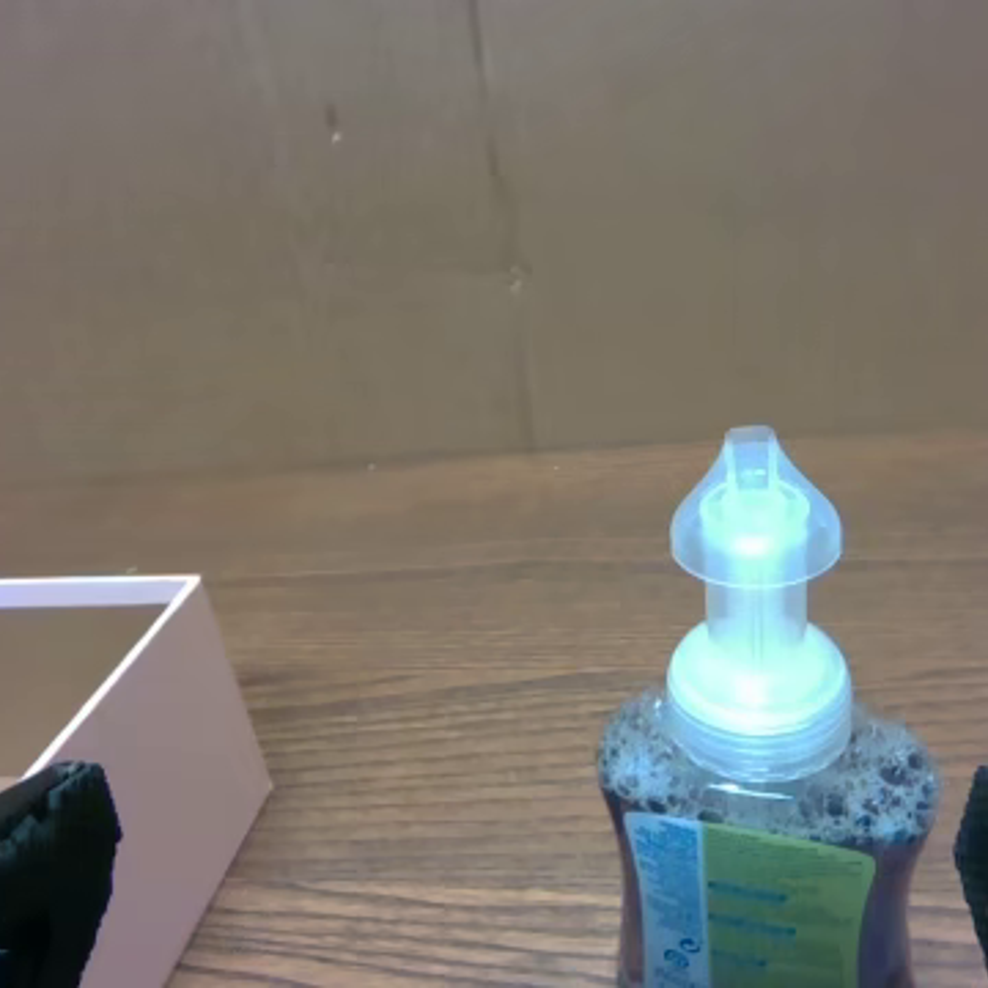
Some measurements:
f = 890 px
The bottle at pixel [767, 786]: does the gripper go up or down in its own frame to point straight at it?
Down.

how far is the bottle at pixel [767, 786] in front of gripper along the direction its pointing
7.3 cm.

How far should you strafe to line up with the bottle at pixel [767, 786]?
Right: 5.1 cm.

